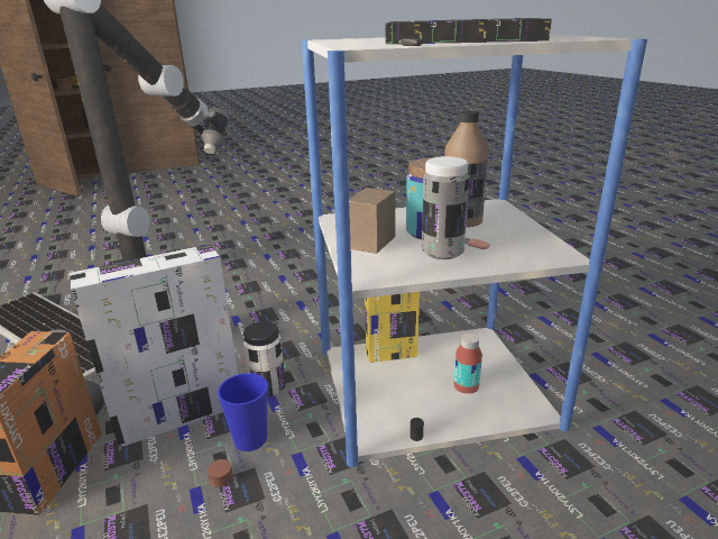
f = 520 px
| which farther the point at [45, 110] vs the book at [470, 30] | the point at [45, 110] |
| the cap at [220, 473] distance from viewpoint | 751 millimeters |
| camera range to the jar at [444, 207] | 699 millimeters |
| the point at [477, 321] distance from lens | 1140 millimeters |
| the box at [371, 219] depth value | 742 millimeters |
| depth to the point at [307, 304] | 1225 millimeters |
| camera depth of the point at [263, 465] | 789 millimeters |
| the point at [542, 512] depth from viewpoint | 703 millimeters |
